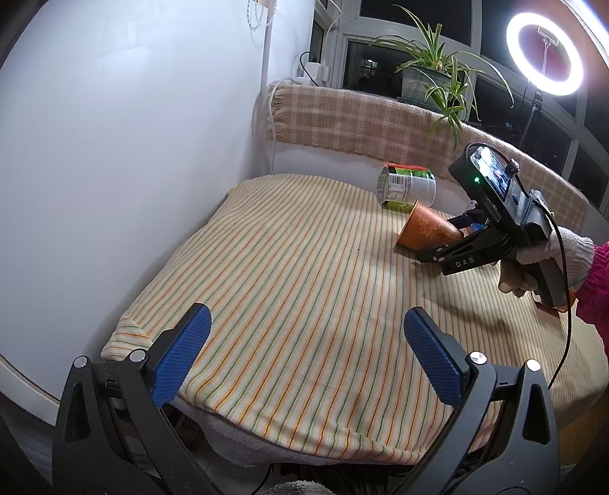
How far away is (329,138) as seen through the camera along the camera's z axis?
1.538 feet

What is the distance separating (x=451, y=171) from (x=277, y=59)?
488mm

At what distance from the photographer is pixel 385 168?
1.295 feet

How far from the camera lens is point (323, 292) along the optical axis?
24.3 centimetres

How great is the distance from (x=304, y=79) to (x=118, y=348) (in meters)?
0.690

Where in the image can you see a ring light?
[544, 53]

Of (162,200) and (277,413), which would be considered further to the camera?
(162,200)

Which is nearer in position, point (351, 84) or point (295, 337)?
point (295, 337)

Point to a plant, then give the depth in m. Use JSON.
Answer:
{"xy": [437, 76], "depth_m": 0.395}

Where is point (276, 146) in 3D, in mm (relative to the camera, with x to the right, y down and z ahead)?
(-68, -221, 511)

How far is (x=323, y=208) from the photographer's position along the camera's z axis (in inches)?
15.02

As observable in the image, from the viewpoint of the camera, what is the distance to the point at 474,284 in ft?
0.887

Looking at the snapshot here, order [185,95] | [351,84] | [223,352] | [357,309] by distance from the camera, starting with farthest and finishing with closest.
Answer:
[351,84] > [185,95] > [357,309] > [223,352]

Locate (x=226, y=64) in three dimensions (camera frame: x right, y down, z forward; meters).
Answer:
(-0.135, -0.303, 0.301)

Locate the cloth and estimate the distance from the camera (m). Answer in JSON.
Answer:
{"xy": [285, 285], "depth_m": 0.244}

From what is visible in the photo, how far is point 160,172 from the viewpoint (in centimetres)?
26.3

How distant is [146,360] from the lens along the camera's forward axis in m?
0.060

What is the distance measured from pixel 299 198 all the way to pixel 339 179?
0.524 ft

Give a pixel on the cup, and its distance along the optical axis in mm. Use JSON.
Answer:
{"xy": [426, 232], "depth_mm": 278}

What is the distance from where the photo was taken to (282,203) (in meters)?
0.384

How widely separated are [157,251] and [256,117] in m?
0.356
